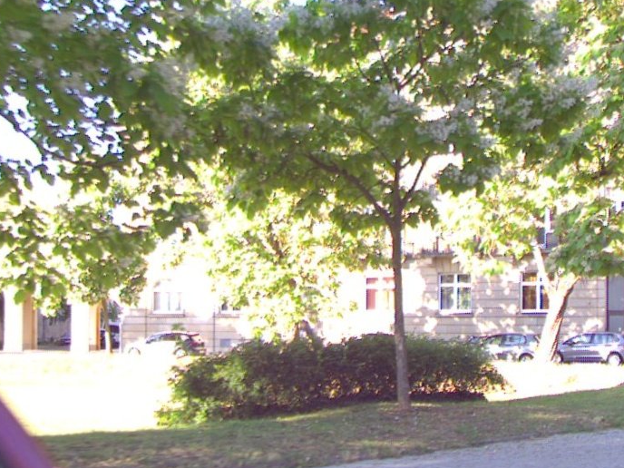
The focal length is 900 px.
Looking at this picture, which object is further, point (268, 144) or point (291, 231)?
point (291, 231)

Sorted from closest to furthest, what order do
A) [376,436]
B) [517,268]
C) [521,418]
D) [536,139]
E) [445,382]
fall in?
[376,436]
[536,139]
[521,418]
[445,382]
[517,268]

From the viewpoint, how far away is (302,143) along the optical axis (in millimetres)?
11768

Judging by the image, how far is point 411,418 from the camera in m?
11.3

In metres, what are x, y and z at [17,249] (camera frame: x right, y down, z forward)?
(-3.48, 0.18, 10.51)

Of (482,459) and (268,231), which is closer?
(482,459)

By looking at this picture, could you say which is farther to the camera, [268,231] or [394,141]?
[268,231]

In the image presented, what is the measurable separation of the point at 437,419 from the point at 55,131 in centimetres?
573

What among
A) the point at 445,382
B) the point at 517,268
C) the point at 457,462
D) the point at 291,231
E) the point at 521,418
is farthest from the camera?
the point at 517,268

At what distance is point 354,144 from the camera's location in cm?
1198

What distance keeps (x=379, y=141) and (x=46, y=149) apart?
4.14 meters

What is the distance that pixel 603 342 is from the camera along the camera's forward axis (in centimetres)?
4235

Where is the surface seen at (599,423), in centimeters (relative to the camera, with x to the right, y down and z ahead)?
(398, 253, 1251)

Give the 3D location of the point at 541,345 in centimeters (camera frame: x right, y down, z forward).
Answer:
(793, 374, 3151)

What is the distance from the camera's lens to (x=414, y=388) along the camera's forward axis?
47.3ft

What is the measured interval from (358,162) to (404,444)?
4752mm

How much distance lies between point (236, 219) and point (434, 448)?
77.3 feet

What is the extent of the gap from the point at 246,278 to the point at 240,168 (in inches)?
824

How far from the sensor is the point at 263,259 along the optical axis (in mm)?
32656

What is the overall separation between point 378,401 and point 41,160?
5.82m

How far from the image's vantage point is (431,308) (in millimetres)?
51191

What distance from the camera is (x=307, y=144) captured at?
1199 cm

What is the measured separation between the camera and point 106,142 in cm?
936
